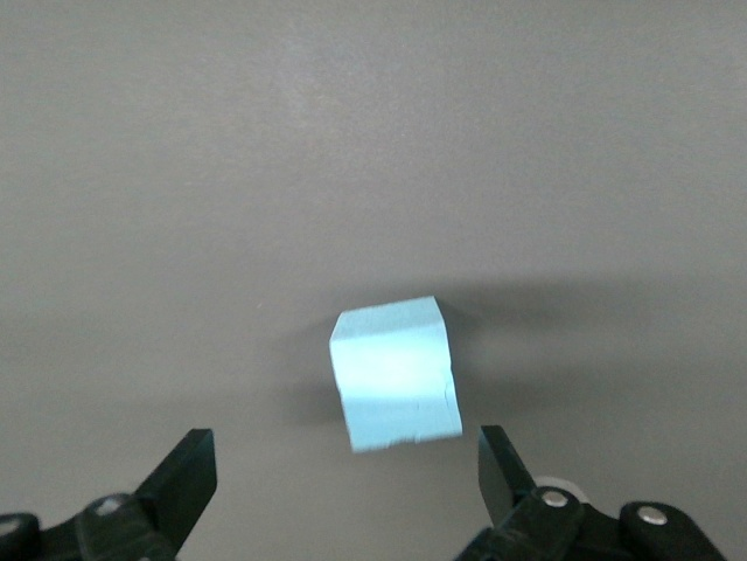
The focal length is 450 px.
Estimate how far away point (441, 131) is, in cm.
26.0
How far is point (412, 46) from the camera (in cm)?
25.3
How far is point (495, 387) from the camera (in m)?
0.283
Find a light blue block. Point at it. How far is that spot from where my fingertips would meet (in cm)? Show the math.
Where the fingertips would meet: at (348, 456), depth ≈ 16.4 cm
Light blue block: at (390, 347), depth ≈ 21.7 cm
Forward = object depth - fingertip depth = 21.7 - 16.4 = 5.3 cm
Right of the fingertips ≈ 1.7 cm
Down from the fingertips ≈ -3.3 cm
Total distance = √(forward² + right² + down²) = √(5.3² + 1.7² + (-3.3)²) = 6.5 cm
